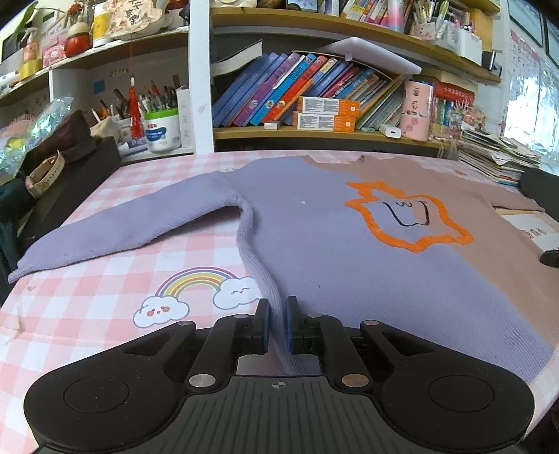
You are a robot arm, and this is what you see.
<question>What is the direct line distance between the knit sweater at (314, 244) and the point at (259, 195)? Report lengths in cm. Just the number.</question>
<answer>11.8</answer>
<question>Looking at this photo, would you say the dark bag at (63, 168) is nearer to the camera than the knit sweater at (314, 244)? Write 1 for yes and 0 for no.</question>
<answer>0</answer>
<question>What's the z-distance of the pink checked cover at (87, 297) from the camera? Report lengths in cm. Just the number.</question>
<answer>17.5</answer>
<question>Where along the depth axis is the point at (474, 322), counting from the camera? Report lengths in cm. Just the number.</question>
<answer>15.0</answer>
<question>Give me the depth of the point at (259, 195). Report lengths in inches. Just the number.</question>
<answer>12.2</answer>
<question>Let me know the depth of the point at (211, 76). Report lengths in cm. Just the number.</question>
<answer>46.8</answer>
